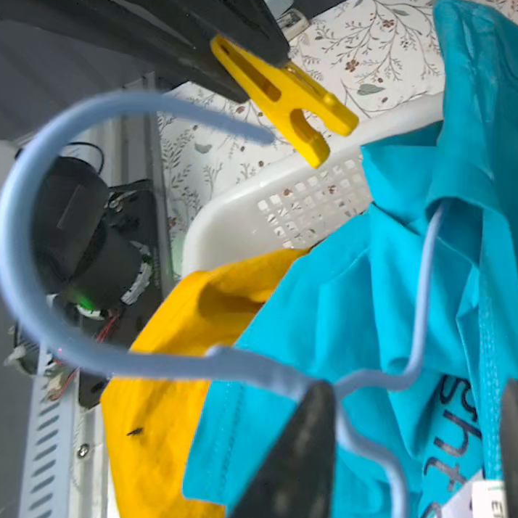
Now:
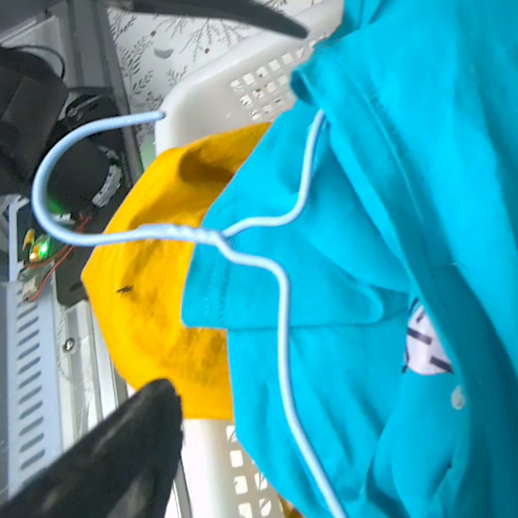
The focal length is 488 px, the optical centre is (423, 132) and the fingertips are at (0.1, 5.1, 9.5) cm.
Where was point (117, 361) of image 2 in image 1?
[120, 507]
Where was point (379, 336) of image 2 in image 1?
out of view
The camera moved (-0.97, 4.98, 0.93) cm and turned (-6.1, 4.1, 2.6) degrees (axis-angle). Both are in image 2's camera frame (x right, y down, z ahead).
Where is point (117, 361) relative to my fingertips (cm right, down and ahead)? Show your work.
In image 1: (120, 507)
Lens distortion: small, but non-square pixels can throw off triangulation
Depth by eye ~ 23.7 cm
Right of the camera ~ -14.9 cm
Down from the camera ~ 10.4 cm
From the fingertips = (right, down, depth) - fingertips = (-14.9, 10.4, 23.7) - (0.1, 5.1, 9.5) = (-15.0, 5.3, 14.2) cm
Is that point where the fingertips would close? no
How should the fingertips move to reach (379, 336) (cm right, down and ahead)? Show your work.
In image 1: out of view, so can't triangulate
Depth by eye ~ 19.6 cm
Right of the camera ~ -1.8 cm
Down from the camera ~ 7.7 cm
From the fingertips = (right, down, depth) - fingertips = (-1.8, 7.7, 19.6) - (0.1, 5.1, 9.5) = (-1.9, 2.6, 10.1) cm
Is that point where the fingertips would close? no
